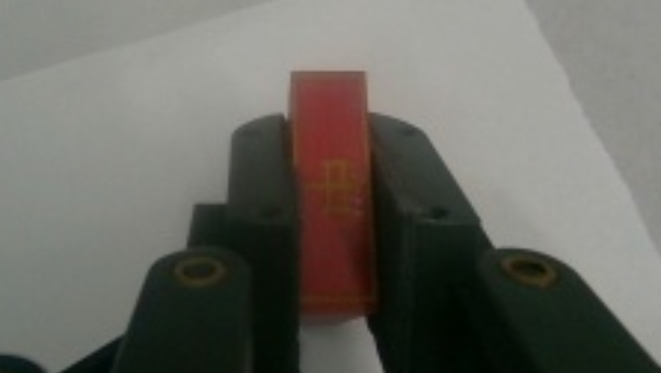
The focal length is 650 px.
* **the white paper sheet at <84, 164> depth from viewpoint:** 13 cm
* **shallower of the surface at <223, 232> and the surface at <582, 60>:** the surface at <223, 232>
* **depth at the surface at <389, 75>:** 14 cm
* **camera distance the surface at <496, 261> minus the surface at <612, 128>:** -7 cm
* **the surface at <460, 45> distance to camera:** 15 cm
